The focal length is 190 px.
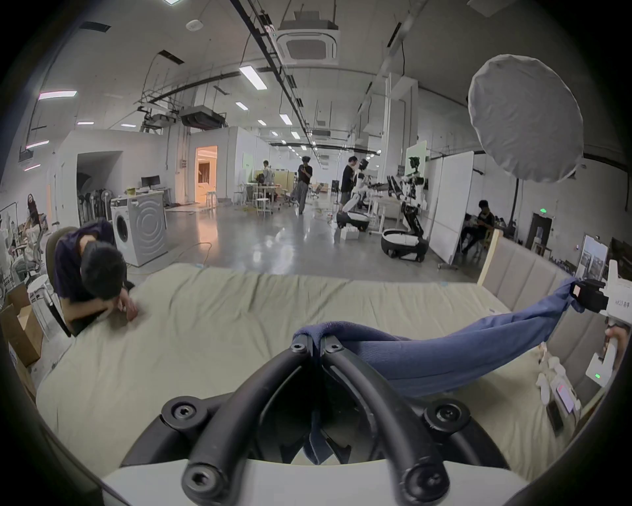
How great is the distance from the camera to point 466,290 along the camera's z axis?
2.842 ft

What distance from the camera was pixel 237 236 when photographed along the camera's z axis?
10.175 feet

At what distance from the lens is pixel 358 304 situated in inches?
29.19

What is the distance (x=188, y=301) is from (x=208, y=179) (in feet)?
23.820

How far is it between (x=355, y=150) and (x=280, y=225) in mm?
4430

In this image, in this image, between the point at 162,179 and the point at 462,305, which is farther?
the point at 162,179

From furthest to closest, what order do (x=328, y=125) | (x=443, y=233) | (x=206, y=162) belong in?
1. (x=328, y=125)
2. (x=206, y=162)
3. (x=443, y=233)

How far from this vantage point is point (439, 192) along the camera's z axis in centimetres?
278.3

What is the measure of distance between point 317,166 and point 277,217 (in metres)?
3.181

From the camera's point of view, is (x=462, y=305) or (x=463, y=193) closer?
(x=462, y=305)

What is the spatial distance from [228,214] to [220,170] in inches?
102.91

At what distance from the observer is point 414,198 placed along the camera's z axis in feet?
7.490

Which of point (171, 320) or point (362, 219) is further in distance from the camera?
point (362, 219)

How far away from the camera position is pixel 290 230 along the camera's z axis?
3690mm

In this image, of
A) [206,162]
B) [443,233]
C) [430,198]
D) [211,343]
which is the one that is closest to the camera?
[211,343]

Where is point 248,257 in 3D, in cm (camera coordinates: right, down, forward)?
(-88.3, 4.4, 232.3)

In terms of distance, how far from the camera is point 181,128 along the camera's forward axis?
4.686 meters

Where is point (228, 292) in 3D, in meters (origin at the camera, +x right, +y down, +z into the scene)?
(-0.372, 0.164, 0.732)

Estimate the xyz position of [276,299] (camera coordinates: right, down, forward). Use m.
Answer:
(-0.159, 0.183, 0.728)

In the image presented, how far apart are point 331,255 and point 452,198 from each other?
214.6 cm

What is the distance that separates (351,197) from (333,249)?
1.721 m

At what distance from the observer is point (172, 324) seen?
495 millimetres

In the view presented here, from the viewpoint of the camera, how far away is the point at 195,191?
5952mm
